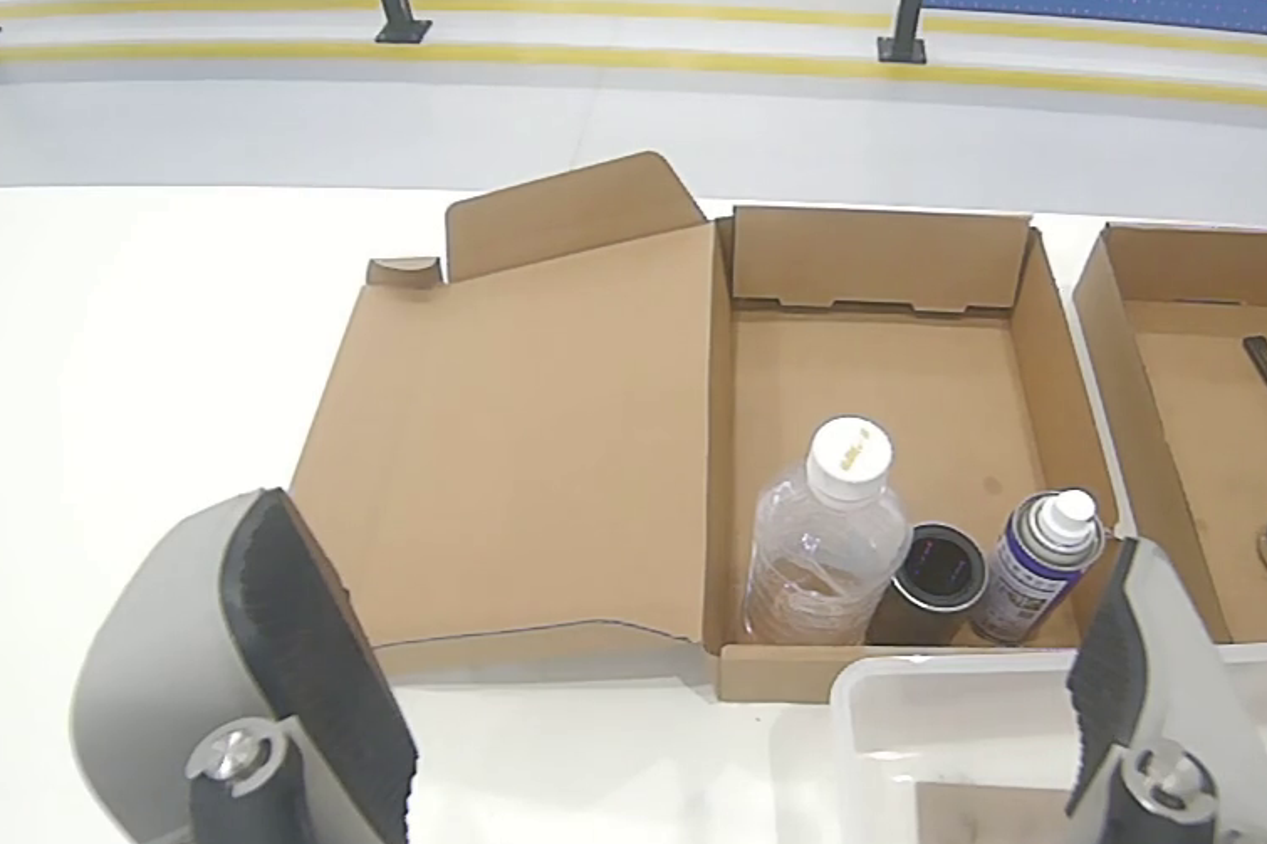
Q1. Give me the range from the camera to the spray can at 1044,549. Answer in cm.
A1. About 37.2 centimetres.

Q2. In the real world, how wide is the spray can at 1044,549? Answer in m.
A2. 0.040 metres wide.

